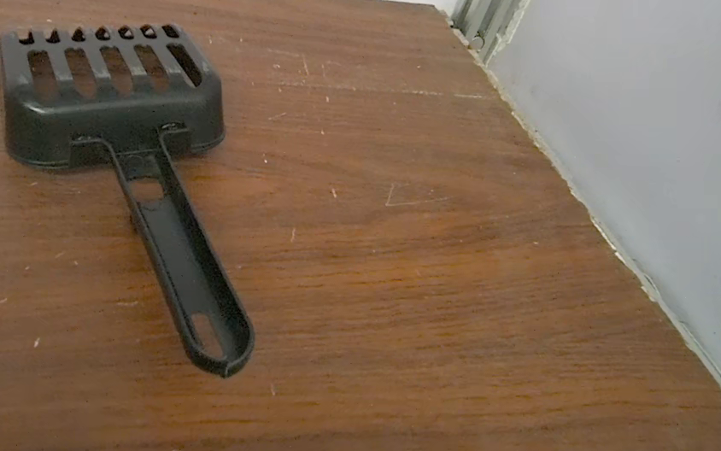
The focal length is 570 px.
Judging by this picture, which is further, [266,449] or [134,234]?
[134,234]

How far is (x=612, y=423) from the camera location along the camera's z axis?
0.819 feet

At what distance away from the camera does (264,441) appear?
0.191 metres

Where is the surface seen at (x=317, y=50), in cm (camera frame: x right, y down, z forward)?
(-3.1, -10.9, 38.4)

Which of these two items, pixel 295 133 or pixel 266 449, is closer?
pixel 266 449

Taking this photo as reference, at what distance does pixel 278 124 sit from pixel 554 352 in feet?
0.552

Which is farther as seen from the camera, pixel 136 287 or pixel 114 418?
pixel 136 287

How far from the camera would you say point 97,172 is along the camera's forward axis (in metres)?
0.244

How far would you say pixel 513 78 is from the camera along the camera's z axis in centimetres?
47.9

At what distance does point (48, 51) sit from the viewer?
241 millimetres

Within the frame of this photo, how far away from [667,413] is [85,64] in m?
0.282

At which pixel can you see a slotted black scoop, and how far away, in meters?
(112,98), 0.230 meters

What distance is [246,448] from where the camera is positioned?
0.187 meters

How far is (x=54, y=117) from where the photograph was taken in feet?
0.713

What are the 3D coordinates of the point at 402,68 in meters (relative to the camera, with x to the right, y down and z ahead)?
(0.025, -0.099, 0.400)

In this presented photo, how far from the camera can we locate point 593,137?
419 millimetres

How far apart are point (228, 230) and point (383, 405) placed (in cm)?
9.4

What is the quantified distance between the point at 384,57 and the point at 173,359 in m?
0.267
